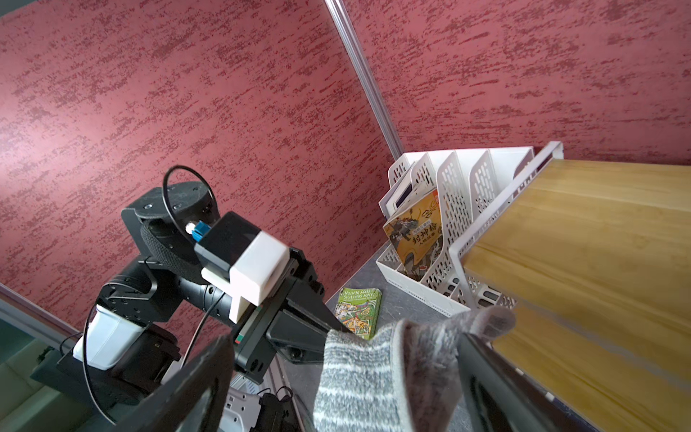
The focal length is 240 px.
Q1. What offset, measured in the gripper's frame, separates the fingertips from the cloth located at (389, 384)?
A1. Using the gripper's own axes, the move from the fingertips to the cloth is 2.7 centimeters right, 5.5 centimeters down and 1.9 centimeters forward.

